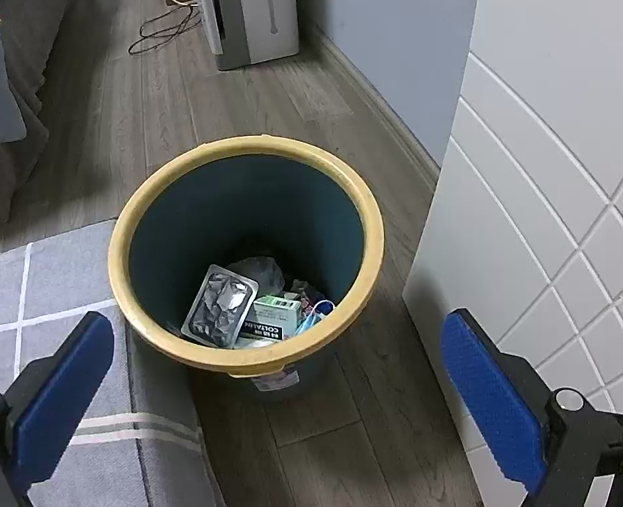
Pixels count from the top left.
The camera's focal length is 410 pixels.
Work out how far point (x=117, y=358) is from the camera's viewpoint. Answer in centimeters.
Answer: 32.9 centimeters or so.
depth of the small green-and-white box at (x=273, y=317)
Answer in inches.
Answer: Somewhere near 19.2 inches.
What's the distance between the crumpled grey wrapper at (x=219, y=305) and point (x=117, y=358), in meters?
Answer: I get 0.171 meters.
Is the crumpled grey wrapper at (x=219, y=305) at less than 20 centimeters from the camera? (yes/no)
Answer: no
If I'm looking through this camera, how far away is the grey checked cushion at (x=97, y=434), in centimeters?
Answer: Maybe 29.0 centimeters.
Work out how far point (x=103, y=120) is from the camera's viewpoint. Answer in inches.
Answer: Estimated at 35.6 inches.
